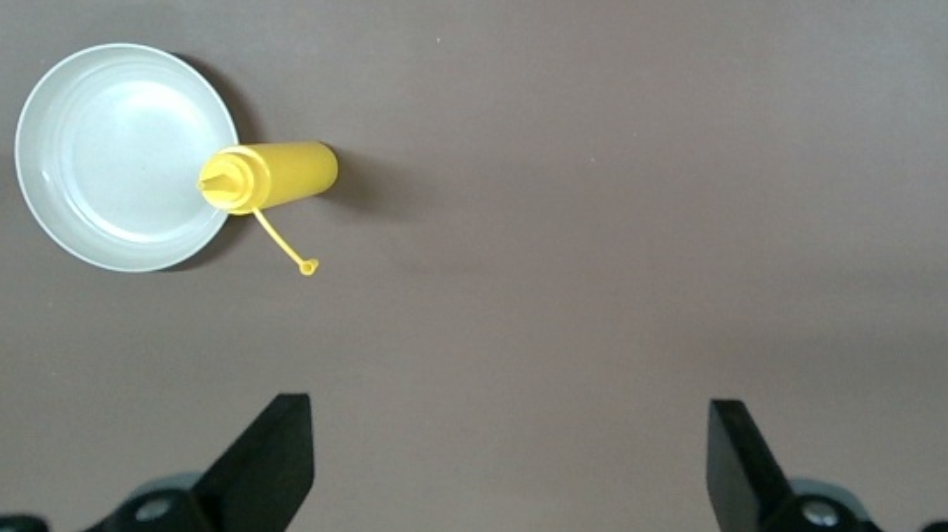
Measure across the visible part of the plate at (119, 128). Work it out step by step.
Actual size: about 19.9 cm
Edges: (108, 269), (139, 45)
Size in pixels = sqrt((139 - 108)^2 + (269 - 45)^2) = 226 px
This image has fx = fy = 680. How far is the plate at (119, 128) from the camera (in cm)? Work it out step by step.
Depth = focal length * actual size / size in pixels = 680 * 19.9 / 226 = 59.9 cm
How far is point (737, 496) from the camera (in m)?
0.123
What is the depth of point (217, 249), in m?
0.609
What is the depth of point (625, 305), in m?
0.600
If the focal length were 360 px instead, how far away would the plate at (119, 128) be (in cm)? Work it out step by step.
Depth = focal length * actual size / size in pixels = 360 * 19.9 / 226 = 31.7 cm
